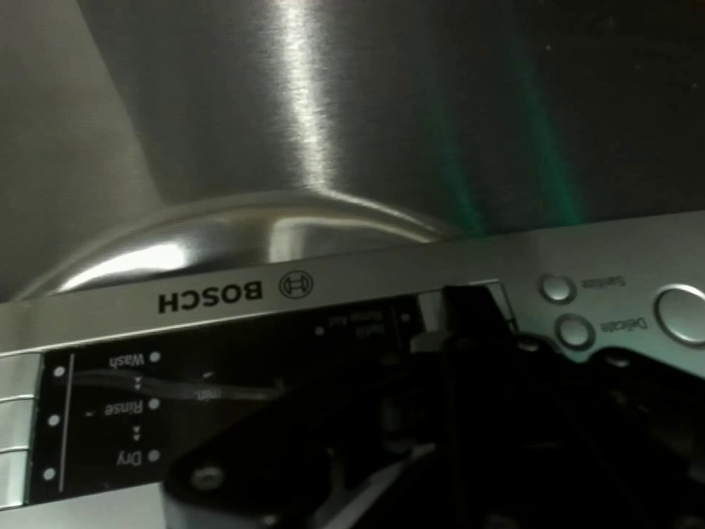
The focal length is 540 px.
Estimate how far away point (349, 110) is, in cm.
26.8
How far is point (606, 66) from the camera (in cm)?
29.2
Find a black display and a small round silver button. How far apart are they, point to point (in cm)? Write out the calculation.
Black display: at (142, 394), depth ≈ 16.3 cm
Small round silver button: at (572, 328), depth ≈ 17.7 cm
Difference across the image ≈ 13.7 cm
Depth difference = 17.7 − 16.3 = 1.4 cm
Distance = √(difference across the image² + depth difference²) = √(13.7² + 1.4²) = 13.8 cm
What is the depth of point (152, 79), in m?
0.28
